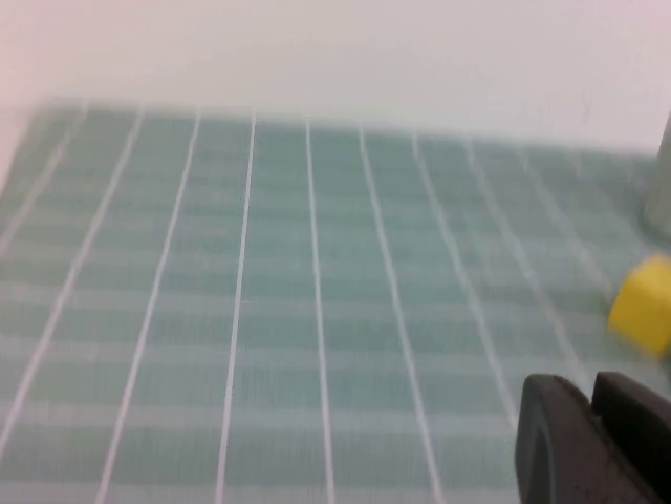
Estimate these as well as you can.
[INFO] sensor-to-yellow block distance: 38 centimetres
